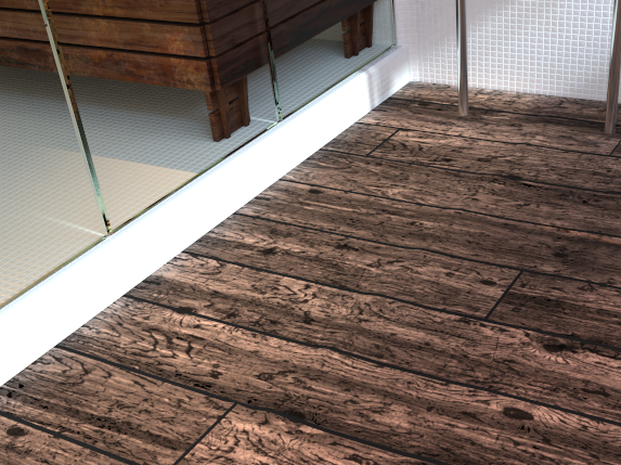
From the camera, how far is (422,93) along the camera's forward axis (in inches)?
119

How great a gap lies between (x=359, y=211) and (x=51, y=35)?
2.83ft

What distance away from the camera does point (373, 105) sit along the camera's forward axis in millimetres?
2938

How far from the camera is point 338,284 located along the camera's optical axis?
206cm

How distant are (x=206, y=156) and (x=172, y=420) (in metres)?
0.79

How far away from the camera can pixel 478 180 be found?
244 centimetres

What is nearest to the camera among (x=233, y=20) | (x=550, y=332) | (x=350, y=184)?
(x=550, y=332)

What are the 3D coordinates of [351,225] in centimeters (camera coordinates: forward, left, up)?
(228, -10, 2)

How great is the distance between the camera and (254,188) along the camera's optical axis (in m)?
2.46

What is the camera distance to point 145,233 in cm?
212

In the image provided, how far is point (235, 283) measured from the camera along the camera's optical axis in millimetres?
2100

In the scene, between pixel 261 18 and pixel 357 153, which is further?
pixel 357 153

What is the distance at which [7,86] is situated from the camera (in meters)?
1.75

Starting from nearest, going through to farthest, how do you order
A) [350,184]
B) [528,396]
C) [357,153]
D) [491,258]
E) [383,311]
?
[528,396] < [383,311] < [491,258] < [350,184] < [357,153]

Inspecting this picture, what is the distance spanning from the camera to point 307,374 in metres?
1.79

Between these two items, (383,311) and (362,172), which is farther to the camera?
(362,172)

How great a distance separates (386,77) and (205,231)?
0.95 metres

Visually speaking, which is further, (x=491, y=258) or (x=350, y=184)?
(x=350, y=184)

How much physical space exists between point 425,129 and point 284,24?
1.77ft

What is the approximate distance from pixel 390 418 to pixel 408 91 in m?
1.60

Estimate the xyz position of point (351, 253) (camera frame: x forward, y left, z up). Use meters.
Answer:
(2.17, -0.09, -0.05)

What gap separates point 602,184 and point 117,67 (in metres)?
1.19

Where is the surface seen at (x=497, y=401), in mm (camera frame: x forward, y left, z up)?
(1667, -328, -296)
